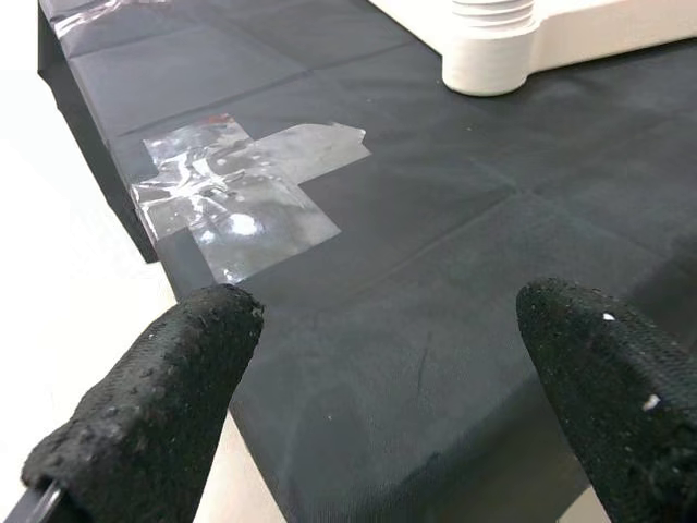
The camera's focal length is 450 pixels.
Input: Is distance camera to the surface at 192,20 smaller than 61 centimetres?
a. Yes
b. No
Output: a
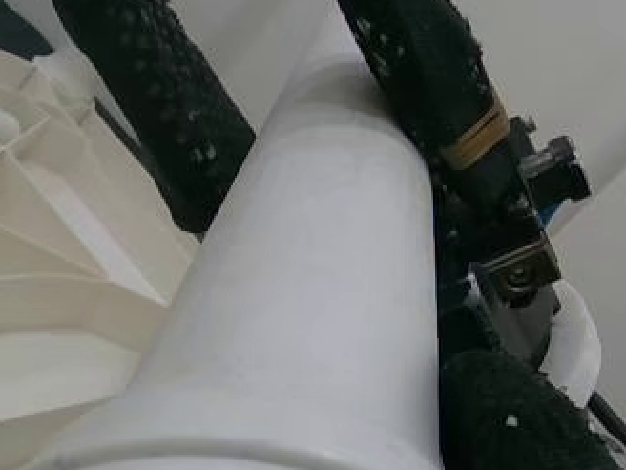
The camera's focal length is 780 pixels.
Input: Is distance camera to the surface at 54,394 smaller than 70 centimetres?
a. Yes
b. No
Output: a
